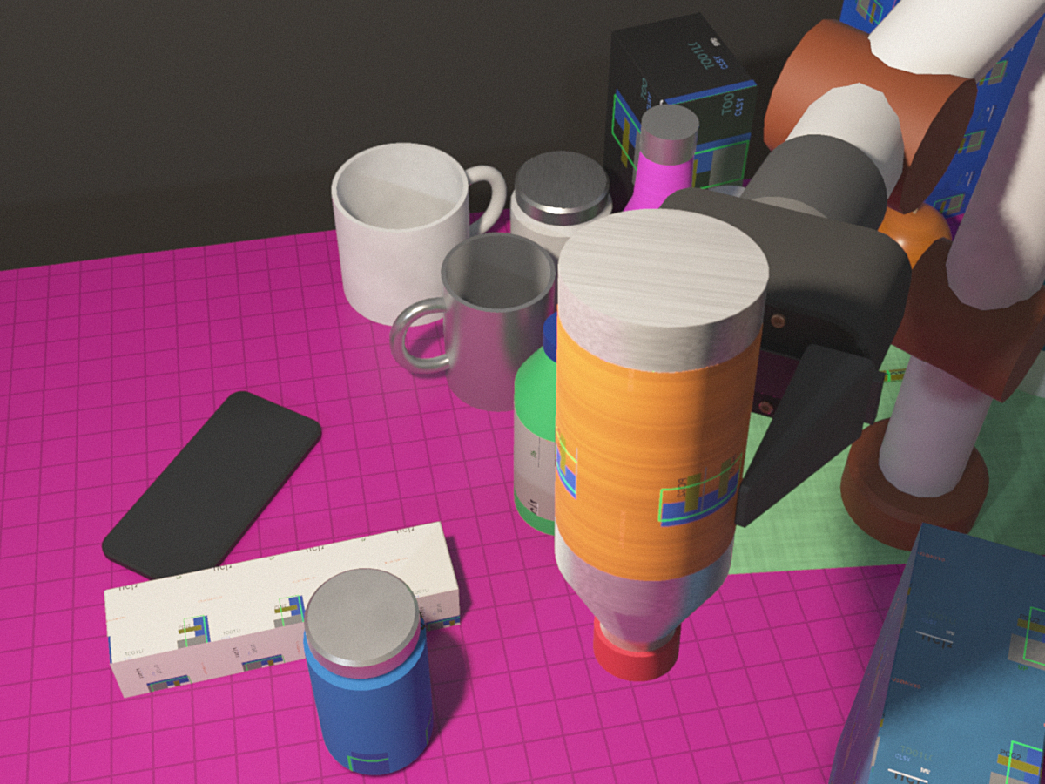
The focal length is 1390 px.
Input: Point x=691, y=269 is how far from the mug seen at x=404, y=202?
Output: Approx. 62.1 centimeters
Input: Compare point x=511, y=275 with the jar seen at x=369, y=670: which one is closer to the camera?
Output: The jar seen at x=369, y=670
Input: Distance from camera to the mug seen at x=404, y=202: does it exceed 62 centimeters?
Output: Yep
